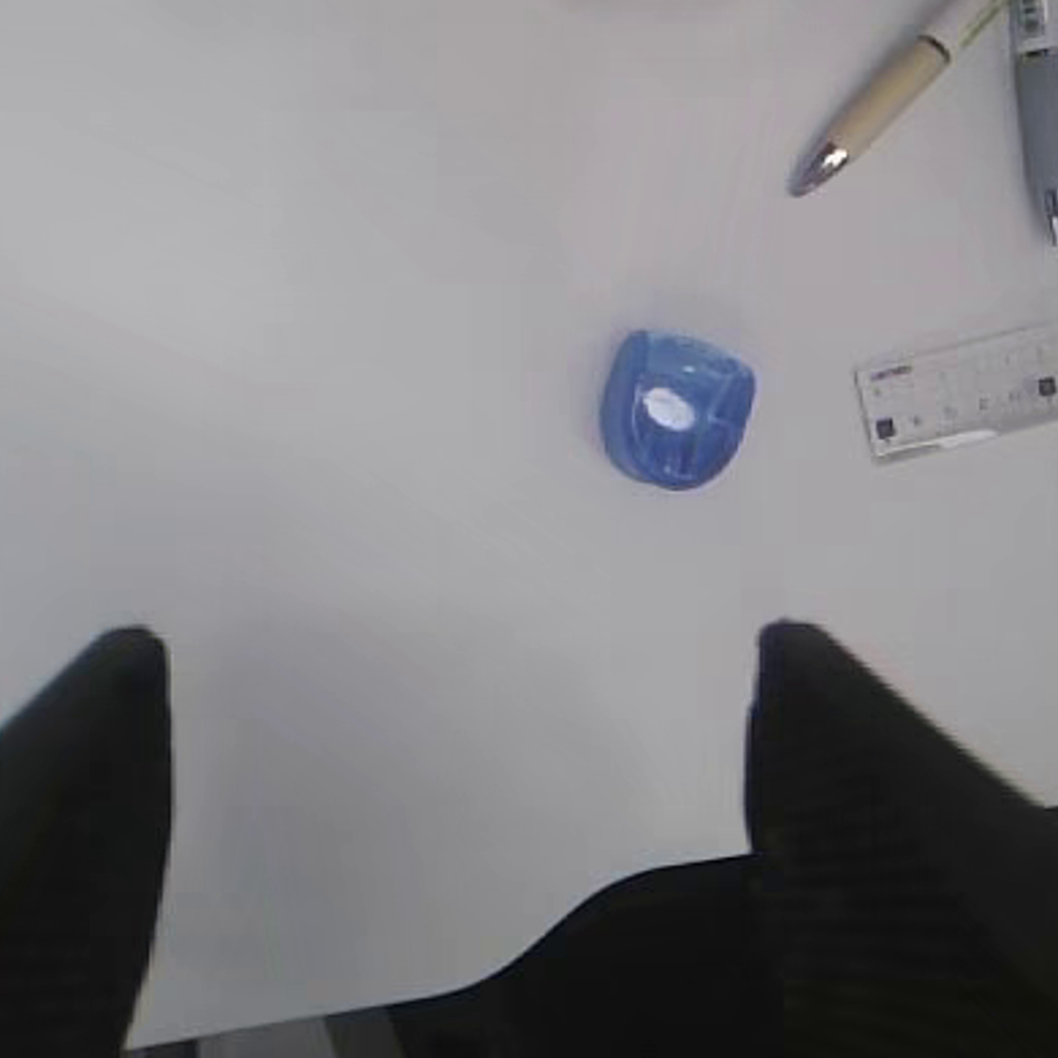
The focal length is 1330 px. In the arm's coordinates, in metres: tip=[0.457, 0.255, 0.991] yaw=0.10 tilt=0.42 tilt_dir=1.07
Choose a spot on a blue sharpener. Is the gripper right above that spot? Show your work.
Blue sharpener: at (679, 413)
Going straight down, the gripper lands at: (231, 470)
Error right in the image ≈ 0.115 m
Error up in the image ≈ 0.017 m
Image right, in the arm's axes = (cos(yaw), sin(yaw)) = (cos(0.10), sin(0.10)) = (0.995, 0.100)
Image up, in the arm's axes = (-sin(yaw), cos(yaw)) = (-0.100, 0.995)
Move = error right × image right + error up × image up = 0.115 × (0.995, 0.100) + 0.017 × (-0.100, 0.995) = (0.113, 0.028) m
New position = tip + move = (0.457, 0.255) + (0.113, 0.028) = (0.570, 0.283) m
Length of the move = √(0.113² + 0.028²) = 0.116 m
Lined up (within 0.02 m)? 0.116 ≥ 0.02, so no
